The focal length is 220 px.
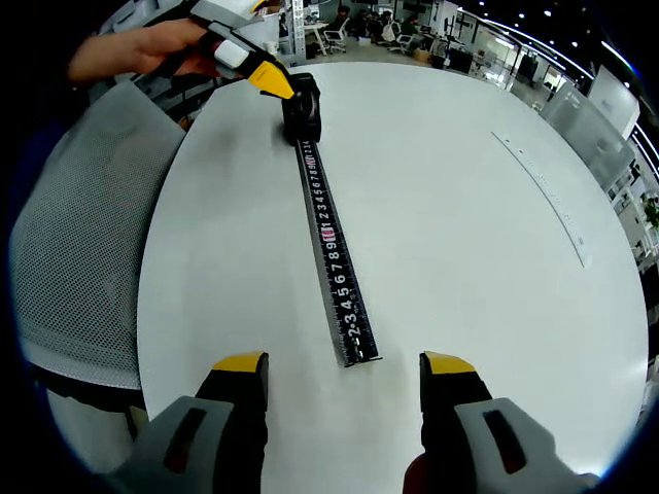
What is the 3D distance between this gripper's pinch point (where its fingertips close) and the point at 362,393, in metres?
0.041

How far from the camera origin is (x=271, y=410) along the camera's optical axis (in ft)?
0.408

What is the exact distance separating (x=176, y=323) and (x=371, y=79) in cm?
55.7

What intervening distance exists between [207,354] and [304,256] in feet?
0.387

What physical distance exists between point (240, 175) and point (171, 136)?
24.2 centimetres

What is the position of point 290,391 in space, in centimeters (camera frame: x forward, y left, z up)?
(13.2, 3.3, -10.0)

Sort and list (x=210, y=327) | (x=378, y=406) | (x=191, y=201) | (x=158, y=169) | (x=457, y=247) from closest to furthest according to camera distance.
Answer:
(x=378, y=406), (x=210, y=327), (x=457, y=247), (x=191, y=201), (x=158, y=169)

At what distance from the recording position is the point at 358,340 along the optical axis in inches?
5.32

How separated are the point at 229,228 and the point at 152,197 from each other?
19.4cm

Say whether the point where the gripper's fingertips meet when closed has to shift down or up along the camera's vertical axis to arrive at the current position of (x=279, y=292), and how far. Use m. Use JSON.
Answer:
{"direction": "up", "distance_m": 0.030}

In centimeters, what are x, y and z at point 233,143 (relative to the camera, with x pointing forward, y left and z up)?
(26.4, 15.1, 15.9)

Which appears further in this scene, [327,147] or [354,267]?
[327,147]

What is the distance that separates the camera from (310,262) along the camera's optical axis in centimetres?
17.7

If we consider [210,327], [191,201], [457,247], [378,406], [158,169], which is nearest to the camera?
[378,406]

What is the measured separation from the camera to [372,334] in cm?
13.7

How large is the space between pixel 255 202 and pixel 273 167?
54mm

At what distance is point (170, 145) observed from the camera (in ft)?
0.915

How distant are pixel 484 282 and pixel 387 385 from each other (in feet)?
0.406

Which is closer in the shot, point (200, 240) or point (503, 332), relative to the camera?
point (503, 332)

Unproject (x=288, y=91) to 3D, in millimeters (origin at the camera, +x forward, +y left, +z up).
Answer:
(173, 49, 163)

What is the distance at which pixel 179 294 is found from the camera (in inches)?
6.44

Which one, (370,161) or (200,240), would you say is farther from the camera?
(370,161)

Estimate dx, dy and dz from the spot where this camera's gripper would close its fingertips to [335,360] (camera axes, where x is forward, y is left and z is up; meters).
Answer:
(0.017, 0.006, -0.015)

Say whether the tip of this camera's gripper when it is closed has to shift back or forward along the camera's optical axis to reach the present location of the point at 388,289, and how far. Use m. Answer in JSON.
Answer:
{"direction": "forward", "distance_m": 0.041}

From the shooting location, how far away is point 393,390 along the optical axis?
0.431 ft

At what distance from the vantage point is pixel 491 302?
15.8 centimetres

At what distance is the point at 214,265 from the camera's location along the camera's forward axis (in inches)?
6.97
